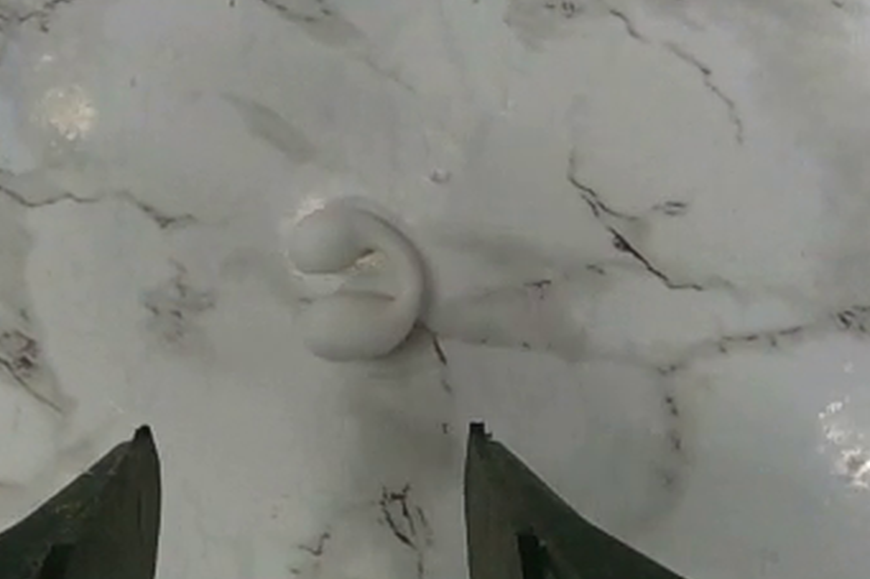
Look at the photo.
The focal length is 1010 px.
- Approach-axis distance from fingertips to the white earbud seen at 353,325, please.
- 4.3 centimeters
